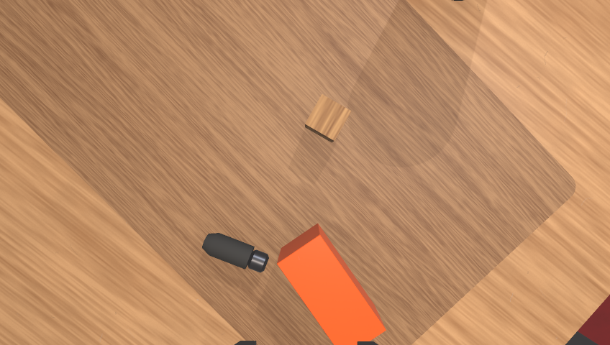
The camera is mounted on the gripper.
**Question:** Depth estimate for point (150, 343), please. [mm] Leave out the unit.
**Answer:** 246

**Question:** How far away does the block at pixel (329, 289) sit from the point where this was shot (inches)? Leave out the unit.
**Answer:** 8.1

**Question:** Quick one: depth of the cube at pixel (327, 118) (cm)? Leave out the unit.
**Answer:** 21.2

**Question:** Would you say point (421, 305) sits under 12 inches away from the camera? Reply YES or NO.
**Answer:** YES

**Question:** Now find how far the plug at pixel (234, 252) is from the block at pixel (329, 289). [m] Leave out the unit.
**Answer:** 0.075

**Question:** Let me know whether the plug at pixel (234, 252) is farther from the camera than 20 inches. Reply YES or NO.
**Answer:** NO

